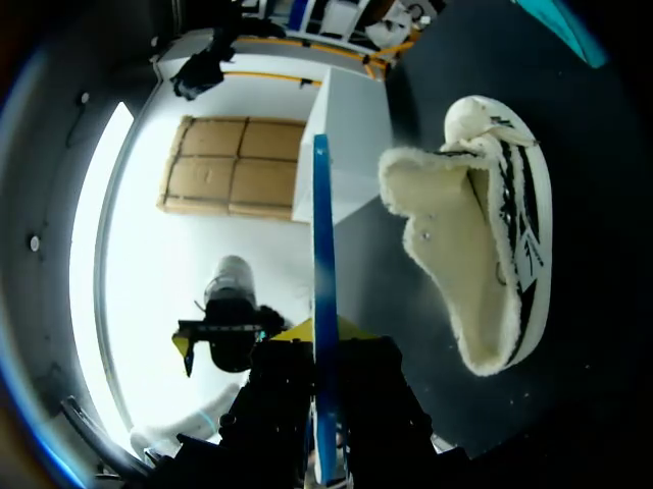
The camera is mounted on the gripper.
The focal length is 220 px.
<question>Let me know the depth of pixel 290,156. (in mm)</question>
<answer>Around 1454 millimetres.</answer>
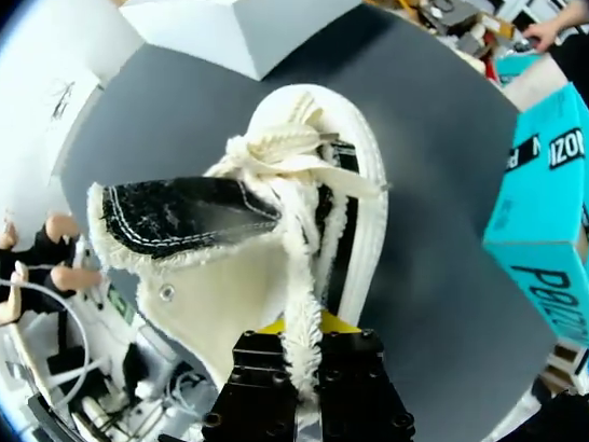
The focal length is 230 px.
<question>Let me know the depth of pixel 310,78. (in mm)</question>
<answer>Around 272 millimetres.</answer>
